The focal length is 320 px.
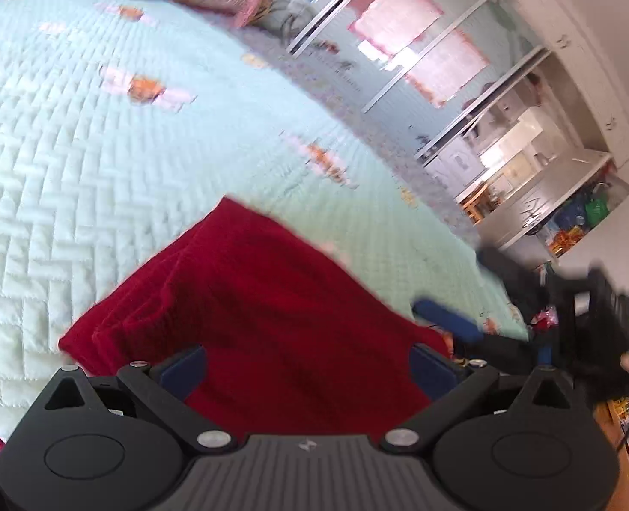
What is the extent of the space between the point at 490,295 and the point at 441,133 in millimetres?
1781

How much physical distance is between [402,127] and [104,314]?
243.9 cm

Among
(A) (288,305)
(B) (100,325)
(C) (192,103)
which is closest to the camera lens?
(B) (100,325)

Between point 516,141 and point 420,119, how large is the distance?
1526mm

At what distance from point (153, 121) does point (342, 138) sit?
55.1 cm

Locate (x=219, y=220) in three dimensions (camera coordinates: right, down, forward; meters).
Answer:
(-0.064, -0.024, 0.208)

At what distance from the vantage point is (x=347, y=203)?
1.635 feet

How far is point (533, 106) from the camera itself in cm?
210.3

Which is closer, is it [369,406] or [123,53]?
[369,406]

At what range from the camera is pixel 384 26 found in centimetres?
180.7

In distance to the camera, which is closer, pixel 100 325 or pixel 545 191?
pixel 100 325

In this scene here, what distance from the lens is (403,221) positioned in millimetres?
652

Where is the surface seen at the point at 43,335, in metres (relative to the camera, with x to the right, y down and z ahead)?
(-0.138, 0.039, 0.114)

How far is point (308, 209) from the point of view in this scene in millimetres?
393

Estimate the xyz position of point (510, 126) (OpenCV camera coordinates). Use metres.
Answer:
(1.828, -1.223, 2.378)

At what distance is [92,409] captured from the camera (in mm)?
58

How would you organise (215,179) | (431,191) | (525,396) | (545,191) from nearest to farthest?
(525,396), (215,179), (431,191), (545,191)

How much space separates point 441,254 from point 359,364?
563 millimetres

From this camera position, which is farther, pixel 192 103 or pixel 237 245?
pixel 192 103

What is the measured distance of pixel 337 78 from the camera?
6.839 feet

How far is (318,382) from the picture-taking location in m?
0.193

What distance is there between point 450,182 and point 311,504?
260.2 cm

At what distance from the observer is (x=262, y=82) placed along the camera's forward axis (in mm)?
647
